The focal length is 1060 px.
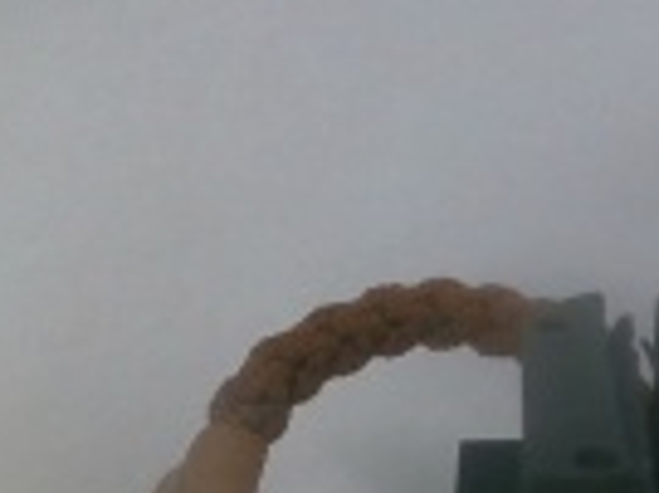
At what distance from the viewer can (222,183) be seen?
0.20m

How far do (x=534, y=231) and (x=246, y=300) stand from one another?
0.05m

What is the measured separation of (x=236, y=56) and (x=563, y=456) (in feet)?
0.53

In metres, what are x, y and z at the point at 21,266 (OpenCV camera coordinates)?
(-0.054, 0.004, 0.204)

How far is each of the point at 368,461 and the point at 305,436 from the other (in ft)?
0.04

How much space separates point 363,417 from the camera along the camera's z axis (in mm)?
162

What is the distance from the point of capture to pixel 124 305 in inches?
7.54

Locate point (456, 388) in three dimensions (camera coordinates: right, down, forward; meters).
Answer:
(0.019, 0.022, 0.161)

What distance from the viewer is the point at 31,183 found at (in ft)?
0.71

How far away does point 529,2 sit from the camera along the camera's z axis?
0.21 meters

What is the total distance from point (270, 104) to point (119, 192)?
0.107 ft

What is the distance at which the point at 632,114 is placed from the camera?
0.18 meters

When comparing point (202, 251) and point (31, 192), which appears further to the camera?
point (31, 192)

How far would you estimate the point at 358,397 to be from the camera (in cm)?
16.5

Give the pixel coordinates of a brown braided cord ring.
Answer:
(309, 349)

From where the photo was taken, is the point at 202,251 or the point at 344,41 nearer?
the point at 202,251

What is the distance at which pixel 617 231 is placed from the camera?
169 mm
